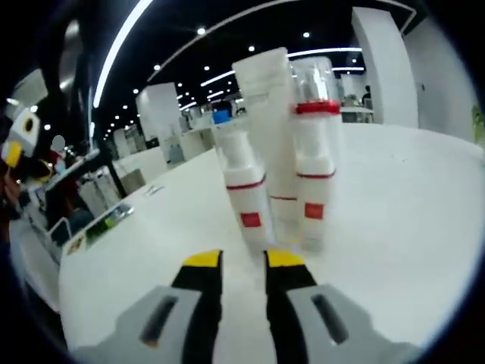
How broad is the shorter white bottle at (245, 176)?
2.7 centimeters
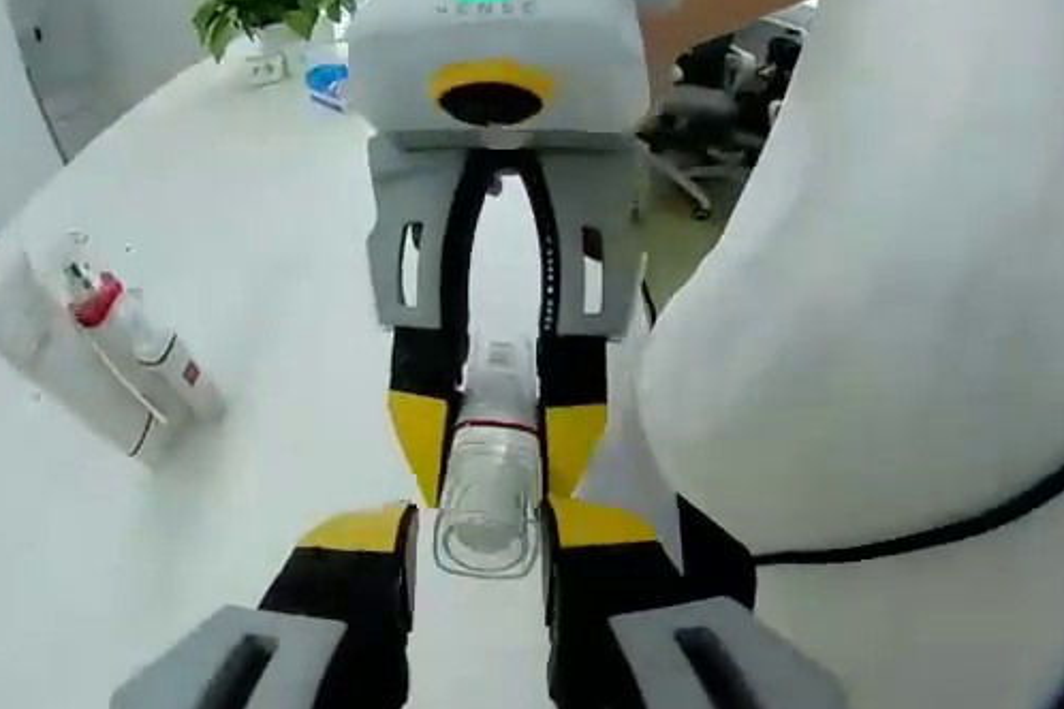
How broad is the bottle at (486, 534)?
2.7 centimeters
